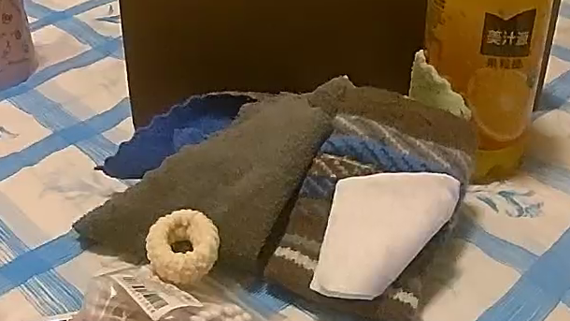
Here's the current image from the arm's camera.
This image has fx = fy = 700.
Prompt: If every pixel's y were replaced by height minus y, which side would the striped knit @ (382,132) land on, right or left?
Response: right

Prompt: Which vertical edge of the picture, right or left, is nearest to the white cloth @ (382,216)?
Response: right

